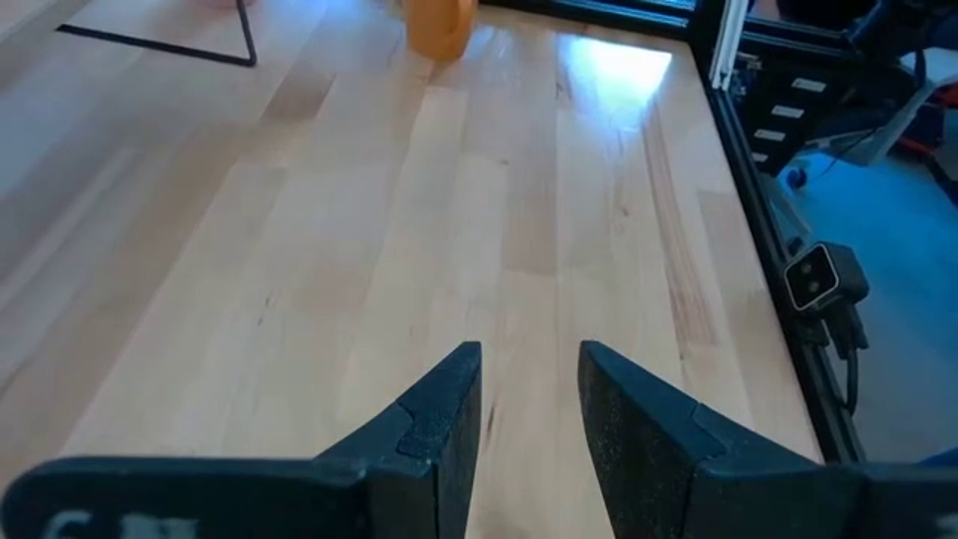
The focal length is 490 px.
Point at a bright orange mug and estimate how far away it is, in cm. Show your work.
Position in the image: (443, 27)
Edges: (407, 30), (470, 30)
Apparent size = 470 − 407 = 63 px
Actual size ≈ 7.3 cm
Distance from the camera = focal length × actual size ÷ apparent size = 490 × 7.3 ÷ 63 = 56.8 cm
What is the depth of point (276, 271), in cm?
35.7
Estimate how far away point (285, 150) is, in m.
0.43
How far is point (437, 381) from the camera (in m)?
0.08
